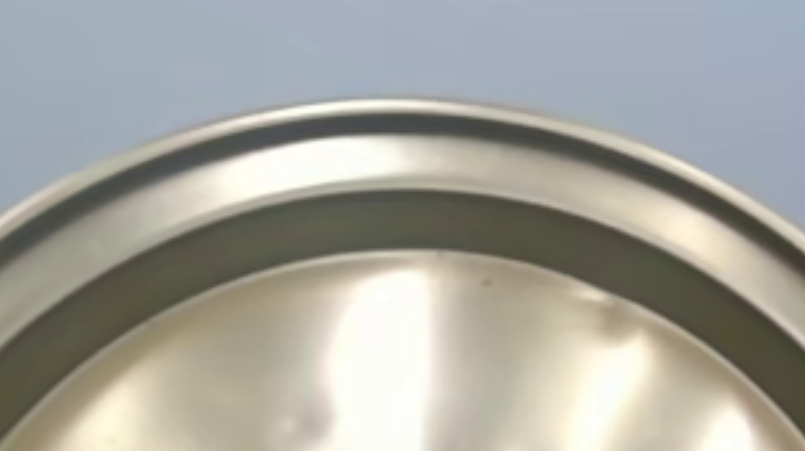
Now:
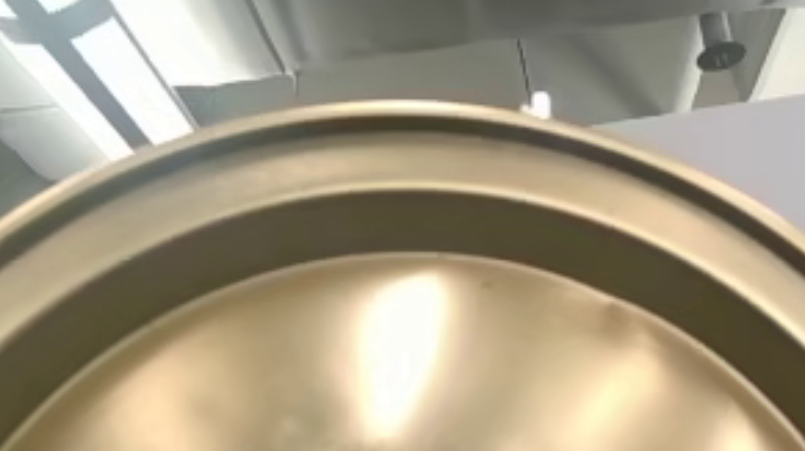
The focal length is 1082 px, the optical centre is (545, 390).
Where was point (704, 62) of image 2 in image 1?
out of view
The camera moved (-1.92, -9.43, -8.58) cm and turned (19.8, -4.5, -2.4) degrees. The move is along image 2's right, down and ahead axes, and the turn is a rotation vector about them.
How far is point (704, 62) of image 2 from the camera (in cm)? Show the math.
Match in image 1: out of view, so can't triangulate
Estimated depth ≈ 191.1 cm
